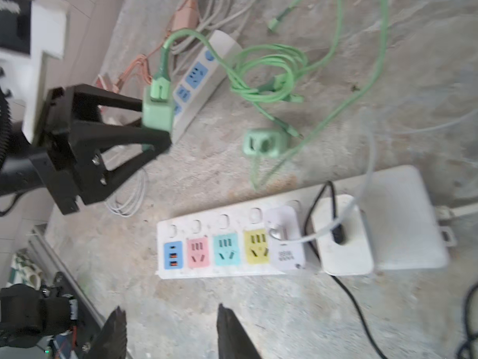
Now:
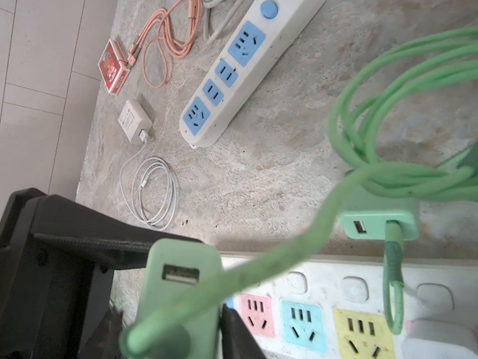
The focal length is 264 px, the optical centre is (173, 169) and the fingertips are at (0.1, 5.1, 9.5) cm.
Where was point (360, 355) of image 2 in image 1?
[258, 257]
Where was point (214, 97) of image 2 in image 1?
[175, 109]
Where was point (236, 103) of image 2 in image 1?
[189, 114]
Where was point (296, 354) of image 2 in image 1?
[221, 272]
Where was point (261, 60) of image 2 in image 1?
[205, 85]
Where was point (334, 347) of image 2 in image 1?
[243, 257]
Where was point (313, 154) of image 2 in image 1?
[236, 144]
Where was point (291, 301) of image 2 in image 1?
[219, 235]
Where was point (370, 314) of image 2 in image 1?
[262, 228]
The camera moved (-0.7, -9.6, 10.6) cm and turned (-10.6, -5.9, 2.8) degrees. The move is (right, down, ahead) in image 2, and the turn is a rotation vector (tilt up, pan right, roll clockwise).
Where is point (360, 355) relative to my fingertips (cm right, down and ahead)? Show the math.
Same point in image 1: (258, 257)
Lens distortion: small
Corrected for the turn = (258, 257) rotated by (10.6, 5.9, -2.8) degrees = (288, 203)
Disparity in y = 203 - 355 = -152 px
Pixels from centre = 203 - 169 = 34 px
Depth = (focal length * move down - pixels from centre * move ahead) / disparity = (264 * (-9.6) - 34 * 10.6) / (-152) = (-2534.4 - 360.4) / (-152) = -2894.8 / (-152) = 19.0 cm
Right of the camera ≈ 13.6 cm
Down from the camera ≈ 12.4 cm
From the fingertips = (right, down, depth) - fingertips = (13.6, 12.4, 19.0) - (0.1, 5.1, 9.5) = (13.5, 7.3, 9.5) cm
Is that point where the fingertips would close? no
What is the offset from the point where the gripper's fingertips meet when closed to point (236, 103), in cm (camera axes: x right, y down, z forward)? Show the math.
Same point in image 1: (189, 114)
Lens distortion: small
Corrected for the turn = (189, 114) rotated by (10.6, 5.9, -2.8) degrees = (214, 58)
Disparity in y = 58 - 103 = -45 px
Pixels from centre = 58 - 169 = -111 px
Depth = (focal length * move down - pixels from centre * move ahead) / disparity = (264 * (-9.6) - (-111) * 10.6) / (-45) = (-2534.4 - (-1176.6)) / (-45) = -1357.8 / (-45) = 30.2 cm
Right of the camera ≈ 7.2 cm
Down from the camera ≈ -7.1 cm
From the fingertips = (right, down, depth) - fingertips = (7.2, -7.1, 30.2) - (0.1, 5.1, 9.5) = (7.1, -12.2, 20.7) cm
Is that point where the fingertips would close? no
